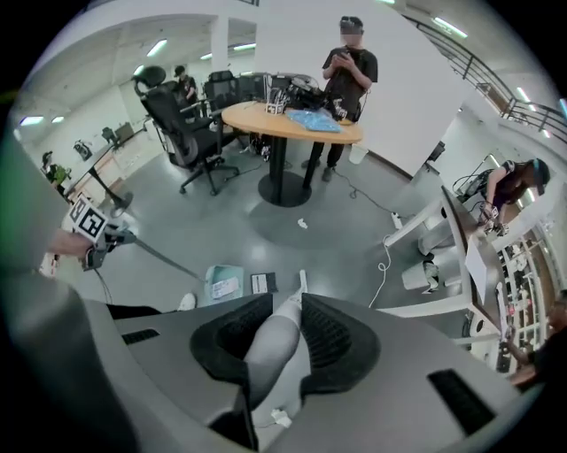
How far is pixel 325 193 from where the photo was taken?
1.47 m

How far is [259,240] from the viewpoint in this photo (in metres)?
1.08

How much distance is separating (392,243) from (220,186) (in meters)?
1.91

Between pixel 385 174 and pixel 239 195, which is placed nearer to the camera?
pixel 239 195

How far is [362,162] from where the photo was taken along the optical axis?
2048mm

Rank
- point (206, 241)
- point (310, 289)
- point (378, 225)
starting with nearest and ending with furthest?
1. point (310, 289)
2. point (206, 241)
3. point (378, 225)

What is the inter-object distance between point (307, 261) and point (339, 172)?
142.0 centimetres

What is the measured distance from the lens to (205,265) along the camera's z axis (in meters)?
0.92

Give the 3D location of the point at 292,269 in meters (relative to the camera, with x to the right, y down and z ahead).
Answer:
(0.049, 0.315, 0.982)

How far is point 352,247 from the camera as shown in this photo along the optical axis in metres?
1.13

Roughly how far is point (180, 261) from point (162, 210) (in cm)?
70.1

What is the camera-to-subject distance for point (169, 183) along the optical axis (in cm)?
134.5

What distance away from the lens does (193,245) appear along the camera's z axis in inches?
38.87

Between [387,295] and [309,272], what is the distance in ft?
2.38

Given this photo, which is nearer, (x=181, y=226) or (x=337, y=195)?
(x=181, y=226)

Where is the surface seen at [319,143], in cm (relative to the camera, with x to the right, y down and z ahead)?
(29.3, -74.6, 105.8)

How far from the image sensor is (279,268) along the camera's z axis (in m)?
0.98

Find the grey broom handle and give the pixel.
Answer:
(268,346)
